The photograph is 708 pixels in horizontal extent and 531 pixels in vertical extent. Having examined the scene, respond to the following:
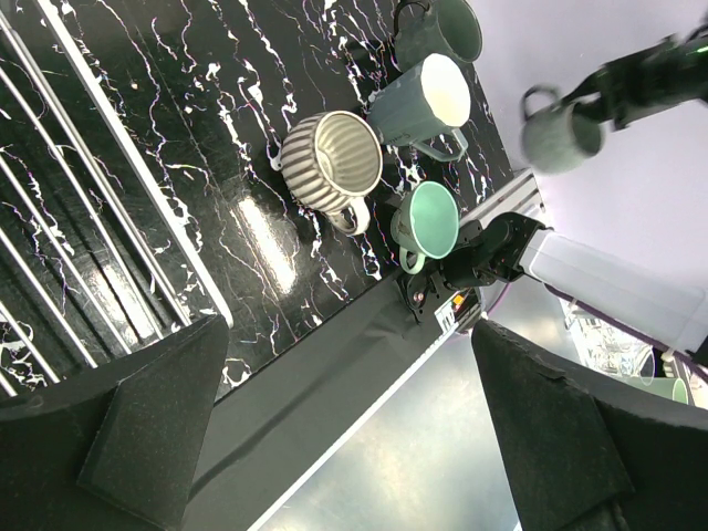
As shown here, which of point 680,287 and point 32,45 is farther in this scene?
point 680,287

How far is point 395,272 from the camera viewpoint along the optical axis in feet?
1.843

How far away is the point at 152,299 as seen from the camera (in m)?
0.380

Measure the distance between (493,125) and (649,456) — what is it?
0.758 metres

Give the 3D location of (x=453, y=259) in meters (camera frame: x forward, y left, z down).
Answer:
(0.582, -0.131, -0.014)

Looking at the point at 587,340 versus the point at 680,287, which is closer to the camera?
the point at 680,287

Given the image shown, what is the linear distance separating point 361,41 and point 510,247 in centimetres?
33.1

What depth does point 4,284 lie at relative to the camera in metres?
0.318

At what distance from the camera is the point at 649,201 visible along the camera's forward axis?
0.697 meters

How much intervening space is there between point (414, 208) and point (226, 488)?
37.3 cm

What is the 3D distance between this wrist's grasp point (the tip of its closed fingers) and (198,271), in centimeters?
20.1

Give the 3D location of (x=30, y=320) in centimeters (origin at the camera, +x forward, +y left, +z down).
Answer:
(32.5, 24.8, 3.9)

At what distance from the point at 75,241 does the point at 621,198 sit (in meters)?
0.782

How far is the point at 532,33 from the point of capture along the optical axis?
677 mm

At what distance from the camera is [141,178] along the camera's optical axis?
11.71 inches

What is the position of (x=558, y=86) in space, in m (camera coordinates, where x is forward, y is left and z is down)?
(0.691, -0.328, -0.296)

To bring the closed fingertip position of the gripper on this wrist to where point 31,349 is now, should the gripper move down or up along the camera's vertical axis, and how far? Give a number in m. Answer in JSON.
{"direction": "down", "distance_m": 0.040}

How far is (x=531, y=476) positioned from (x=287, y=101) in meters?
0.468

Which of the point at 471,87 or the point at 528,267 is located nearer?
the point at 528,267

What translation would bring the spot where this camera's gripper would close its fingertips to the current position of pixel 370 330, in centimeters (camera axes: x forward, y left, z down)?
(37.8, -1.9, 5.5)

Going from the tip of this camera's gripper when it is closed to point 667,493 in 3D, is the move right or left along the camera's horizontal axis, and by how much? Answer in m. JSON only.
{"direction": "right", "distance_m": 0.046}

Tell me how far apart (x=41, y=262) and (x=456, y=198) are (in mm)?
524

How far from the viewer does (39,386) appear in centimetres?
32.5

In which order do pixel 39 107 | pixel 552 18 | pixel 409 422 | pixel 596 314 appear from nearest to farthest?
pixel 39 107 → pixel 596 314 → pixel 409 422 → pixel 552 18

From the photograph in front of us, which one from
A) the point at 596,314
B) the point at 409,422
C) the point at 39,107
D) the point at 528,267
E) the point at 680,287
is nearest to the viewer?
the point at 39,107

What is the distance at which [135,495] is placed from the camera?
86 millimetres

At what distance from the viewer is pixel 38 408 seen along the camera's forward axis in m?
0.064
